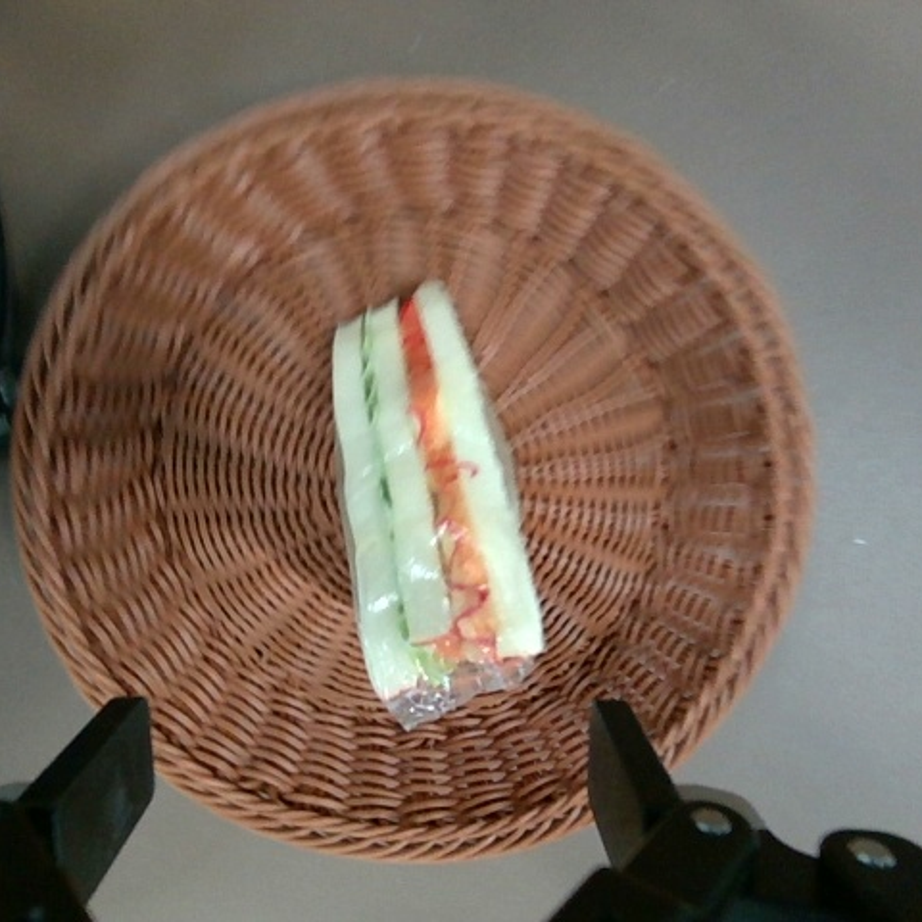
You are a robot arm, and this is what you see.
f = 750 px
Input: How far the fingers are from the sandwich near column 431, row 504? Measure in inches.
Output: 3.1 in.
